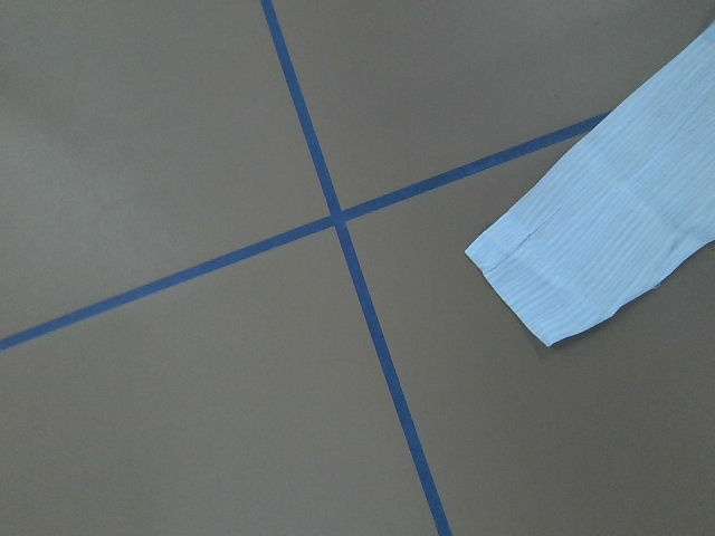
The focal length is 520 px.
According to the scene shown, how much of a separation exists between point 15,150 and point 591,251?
0.530m

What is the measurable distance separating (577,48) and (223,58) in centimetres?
31.0

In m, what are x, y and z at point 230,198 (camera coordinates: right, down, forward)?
(-0.113, -0.065, 0.460)

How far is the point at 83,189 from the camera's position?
48.1 centimetres

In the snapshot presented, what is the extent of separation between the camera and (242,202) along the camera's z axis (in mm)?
458

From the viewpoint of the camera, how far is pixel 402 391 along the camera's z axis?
423mm

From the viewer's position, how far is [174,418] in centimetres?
44.5

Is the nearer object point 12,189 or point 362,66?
point 362,66

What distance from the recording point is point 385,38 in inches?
18.07

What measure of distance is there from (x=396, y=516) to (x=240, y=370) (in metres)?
0.173

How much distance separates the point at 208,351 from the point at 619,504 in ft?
1.146

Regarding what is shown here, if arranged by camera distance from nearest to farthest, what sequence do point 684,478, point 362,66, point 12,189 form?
point 684,478
point 362,66
point 12,189

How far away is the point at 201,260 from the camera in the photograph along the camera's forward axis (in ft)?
1.500

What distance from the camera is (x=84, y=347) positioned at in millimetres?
463

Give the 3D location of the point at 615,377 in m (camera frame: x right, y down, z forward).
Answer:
(0.200, 0.083, 0.404)

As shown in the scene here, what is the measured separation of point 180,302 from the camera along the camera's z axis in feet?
1.495

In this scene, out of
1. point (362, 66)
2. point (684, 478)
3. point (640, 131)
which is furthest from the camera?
point (362, 66)

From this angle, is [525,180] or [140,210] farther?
[140,210]

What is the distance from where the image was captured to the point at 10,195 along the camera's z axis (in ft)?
1.608

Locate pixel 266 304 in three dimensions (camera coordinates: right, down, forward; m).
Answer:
(-0.079, 0.029, 0.446)

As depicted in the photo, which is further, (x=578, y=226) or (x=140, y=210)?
(x=140, y=210)

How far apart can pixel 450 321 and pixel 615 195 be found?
0.542ft

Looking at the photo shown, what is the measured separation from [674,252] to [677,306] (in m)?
0.042
